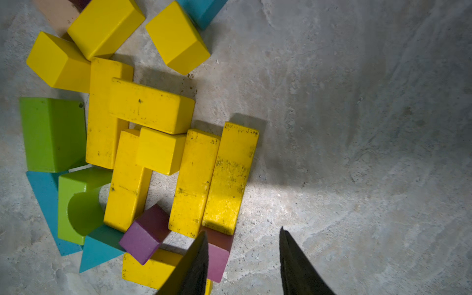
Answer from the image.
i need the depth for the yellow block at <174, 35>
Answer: 4.8 in
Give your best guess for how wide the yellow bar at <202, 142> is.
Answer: 1.2 in
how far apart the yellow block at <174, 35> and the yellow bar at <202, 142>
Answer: 3.1 in
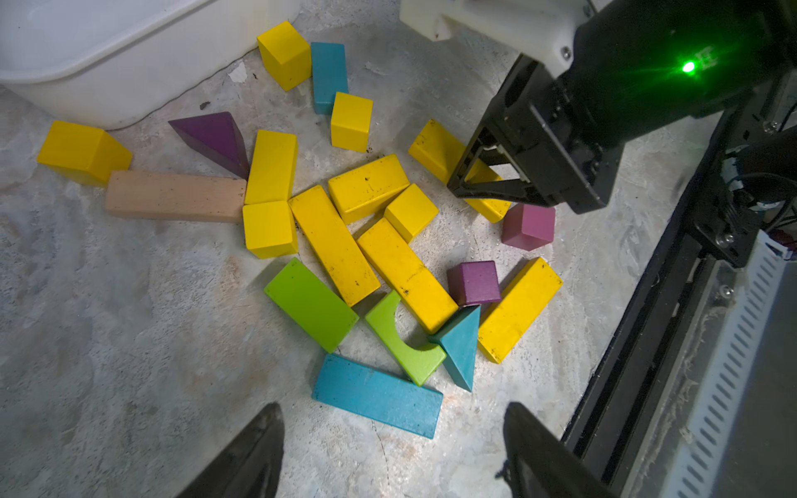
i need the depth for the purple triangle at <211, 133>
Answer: 7.9 in
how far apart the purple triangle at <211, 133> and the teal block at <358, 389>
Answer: 7.9 in
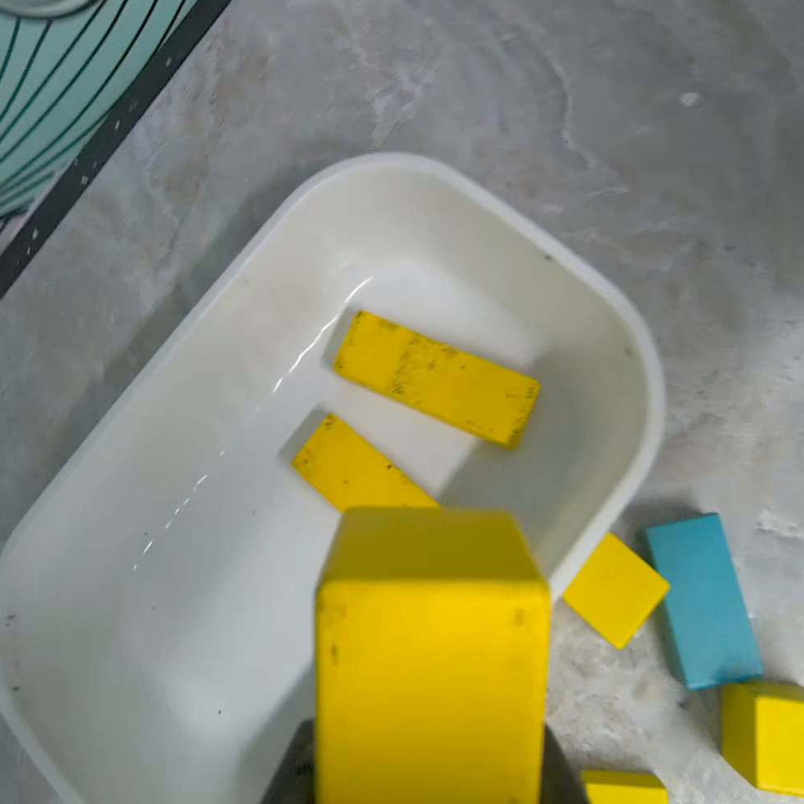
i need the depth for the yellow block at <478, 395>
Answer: 9.4 in
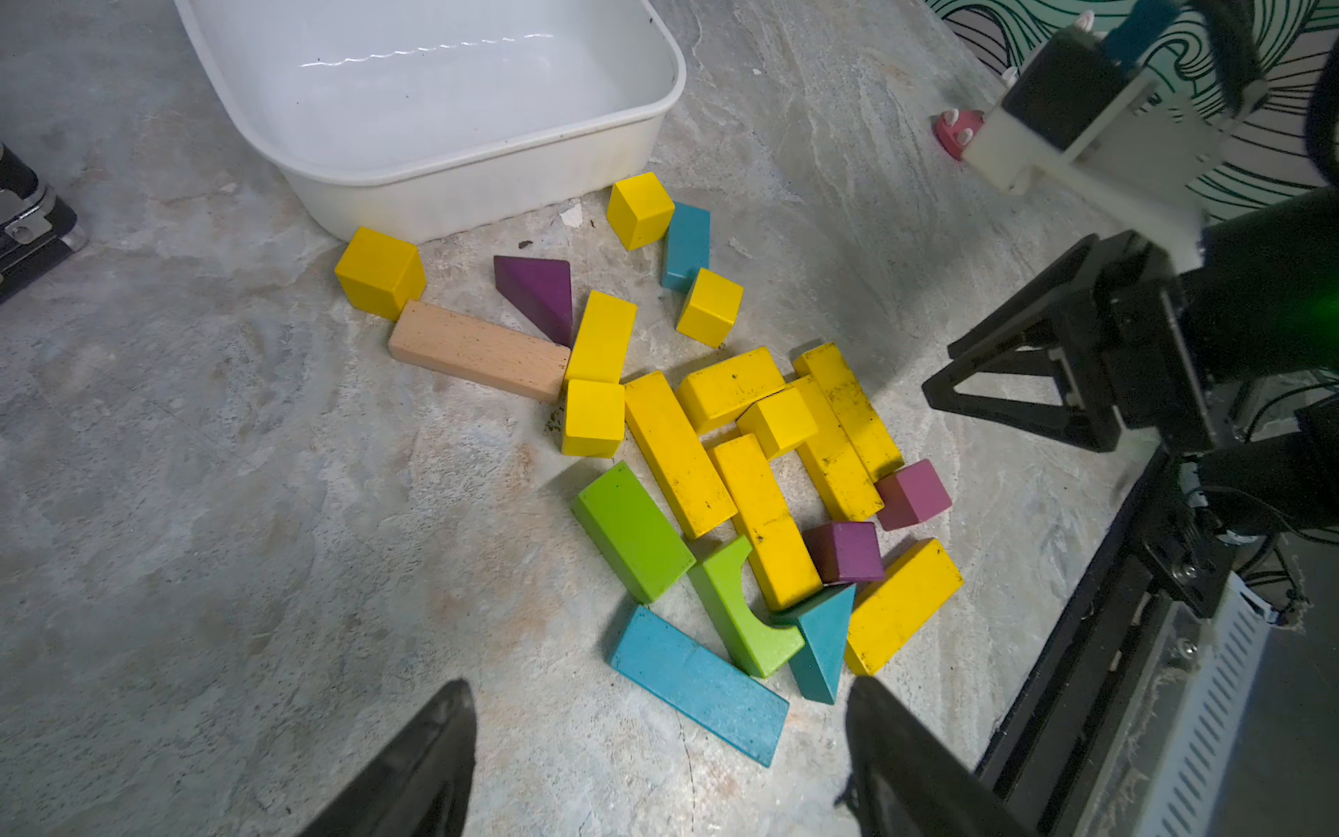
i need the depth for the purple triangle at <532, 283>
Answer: 10.1 in
